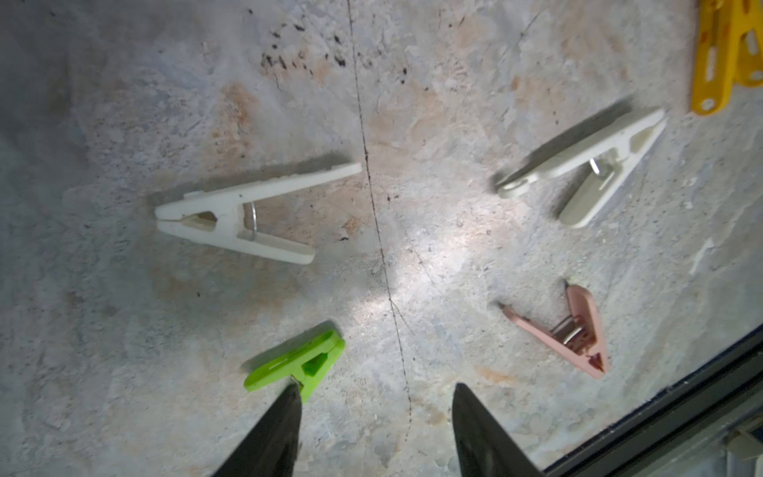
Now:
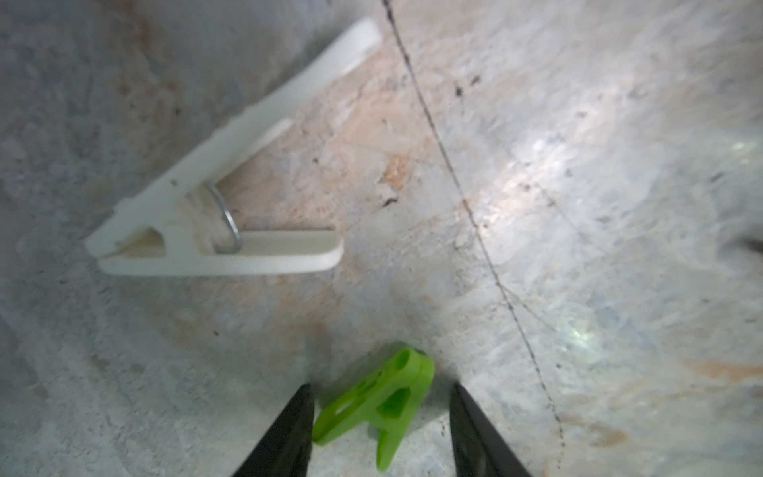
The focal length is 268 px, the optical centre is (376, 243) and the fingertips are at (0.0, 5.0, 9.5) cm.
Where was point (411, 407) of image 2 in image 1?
[324, 370]
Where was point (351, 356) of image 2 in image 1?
[292, 330]
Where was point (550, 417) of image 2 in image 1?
[405, 397]
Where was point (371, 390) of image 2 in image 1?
[301, 353]
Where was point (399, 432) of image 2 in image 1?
[311, 387]
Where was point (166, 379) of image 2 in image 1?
[132, 325]
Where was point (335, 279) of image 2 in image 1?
[299, 275]
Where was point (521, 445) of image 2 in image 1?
[385, 418]
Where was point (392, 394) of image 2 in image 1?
[315, 356]
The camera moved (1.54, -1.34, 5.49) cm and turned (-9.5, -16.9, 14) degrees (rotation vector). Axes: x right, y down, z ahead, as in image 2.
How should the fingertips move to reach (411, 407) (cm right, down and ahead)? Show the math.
In image 1: (324, 370)
Lens distortion: small
With the camera's turn undone = (324, 370) rotated by (9.5, 16.9, -14) degrees = (429, 318)
Parallax in y = 318 - 407 = -89 px
Pixels from centre = 318 - 243 = 75 px
Depth = (focal length × move down - pixels from centre × move ahead) / parallax = (268 × (-1.34) - 75 × 5.49) / (-89) = (-359.12 - 411.75) / (-89) = -770.87 / (-89) = 8.7 cm
Right of the camera ≈ 1.2 cm
Down from the camera ≈ 5.0 cm
Offset = (right, down, depth) - fingertips = (1.2, 5.0, 8.7) - (0.0, 5.0, 9.5) = (1.2, 0.0, -0.8) cm
Between the fingers? yes
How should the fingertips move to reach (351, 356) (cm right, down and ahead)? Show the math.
In image 1: (292, 330)
Lens distortion: small
With the camera's turn undone = (292, 330) rotated by (9.5, 16.9, -14) degrees = (391, 288)
Parallax in y = 288 - 356 = -68 px
Pixels from centre = 288 - 243 = 45 px
Depth = (focal length × move down - pixels from centre × move ahead) / parallax = (268 × (-1.34) - 45 × 5.49) / (-68) = (-359.12 - 247.05) / (-68) = -606.17 / (-68) = 8.9 cm
Right of the camera ≈ -0.8 cm
Down from the camera ≈ 3.5 cm
Offset = (right, down, depth) - fingertips = (-0.8, 3.5, 8.9) - (0.0, 5.0, 9.5) = (-0.8, -1.5, -0.6) cm
Between the fingers? maybe
